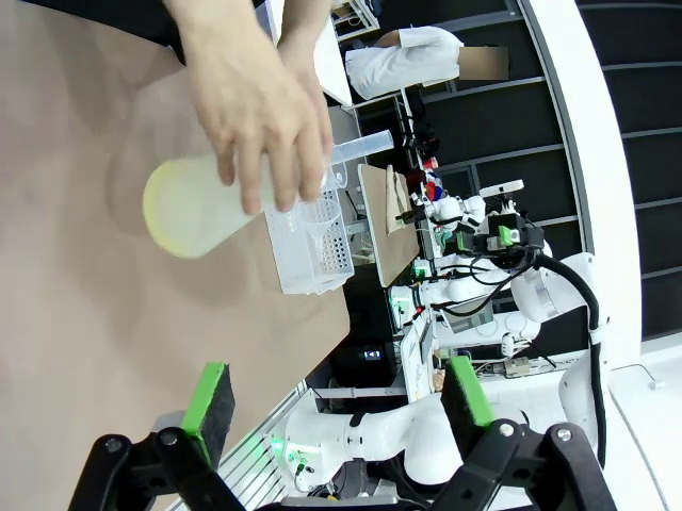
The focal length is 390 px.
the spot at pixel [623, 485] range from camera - 2.0 m
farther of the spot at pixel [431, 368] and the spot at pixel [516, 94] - the spot at pixel [516, 94]
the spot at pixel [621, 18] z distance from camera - 3.1 m
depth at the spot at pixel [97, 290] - 0.3 m
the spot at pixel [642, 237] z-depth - 3.6 m
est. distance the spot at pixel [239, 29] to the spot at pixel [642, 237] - 5.0 m
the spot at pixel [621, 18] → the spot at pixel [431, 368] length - 4.8 m
